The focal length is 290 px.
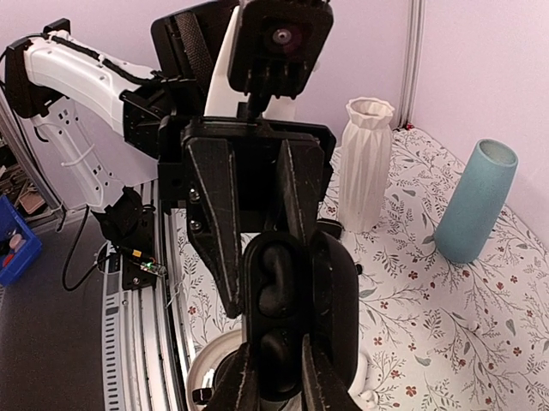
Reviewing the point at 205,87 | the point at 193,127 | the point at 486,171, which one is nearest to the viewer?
the point at 193,127

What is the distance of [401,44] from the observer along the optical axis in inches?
25.77

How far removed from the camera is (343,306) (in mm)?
88

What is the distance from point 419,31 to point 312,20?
741mm

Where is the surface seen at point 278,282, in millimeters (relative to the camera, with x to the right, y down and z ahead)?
(1, 26, 95)

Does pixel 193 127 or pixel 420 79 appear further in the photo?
pixel 420 79

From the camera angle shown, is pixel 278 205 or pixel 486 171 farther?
pixel 486 171

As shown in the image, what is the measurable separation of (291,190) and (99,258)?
57.5 cm

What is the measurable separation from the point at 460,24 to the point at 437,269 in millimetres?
542

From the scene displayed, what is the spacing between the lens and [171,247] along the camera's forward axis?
21.66 inches

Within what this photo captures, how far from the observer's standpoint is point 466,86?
55.0 centimetres

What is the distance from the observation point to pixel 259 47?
0.336 feet

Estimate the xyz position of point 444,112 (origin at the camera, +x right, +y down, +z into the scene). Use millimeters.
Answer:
(443, -239, 656)

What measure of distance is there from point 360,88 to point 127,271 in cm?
70.5

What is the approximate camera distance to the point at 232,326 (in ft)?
1.40

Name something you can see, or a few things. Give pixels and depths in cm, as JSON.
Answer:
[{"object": "glossy black earbud", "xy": [280, 277], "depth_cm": 9.4}, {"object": "open charging case", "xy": [339, 295], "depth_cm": 8.8}]

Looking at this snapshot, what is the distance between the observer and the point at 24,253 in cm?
50.8

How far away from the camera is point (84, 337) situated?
412mm
